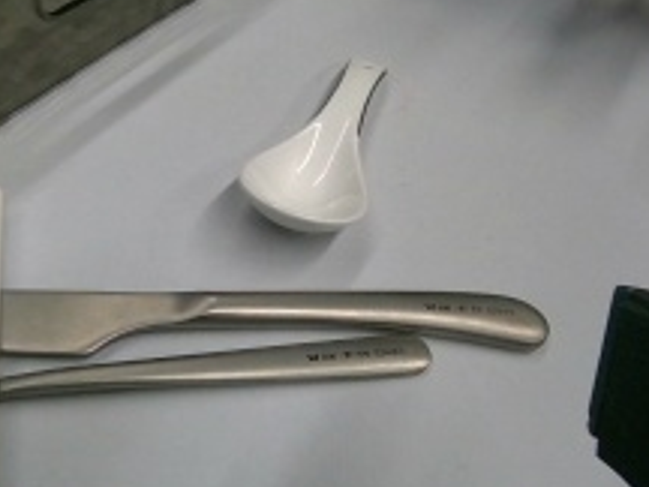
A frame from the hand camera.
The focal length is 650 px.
- the crossed steel knife seen at (184, 317) ↔ the point at (22, 320) distance: 4.6 cm
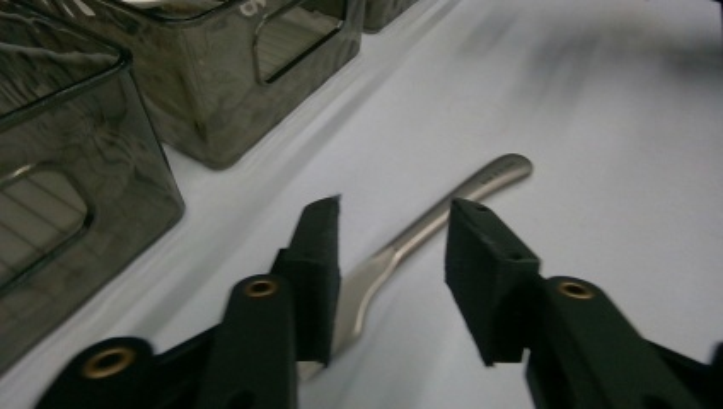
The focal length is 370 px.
- the knife seen at (410, 244) ↔ the point at (669, 322) distance: 11.8 cm
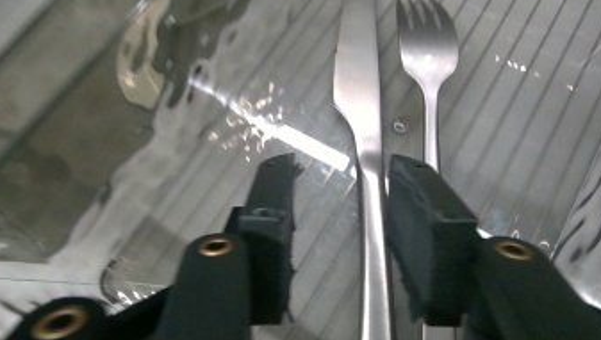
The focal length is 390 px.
- the steel knife seen at (361, 77) ↔ the steel fork seen at (428, 41) distance: 3.2 cm
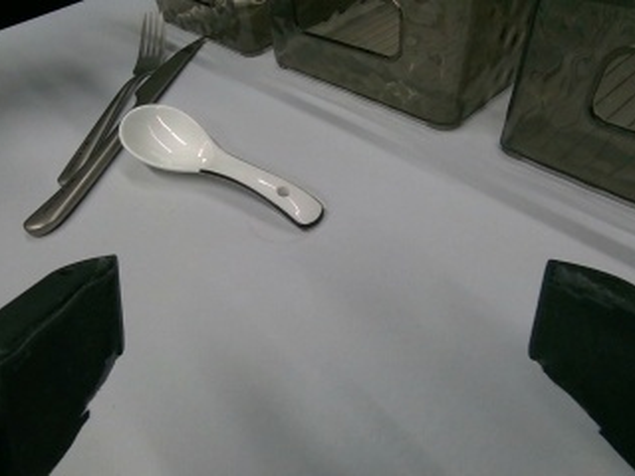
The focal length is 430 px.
- the knife seen at (84, 179) ↔ the point at (481, 60) distance: 22.3 cm
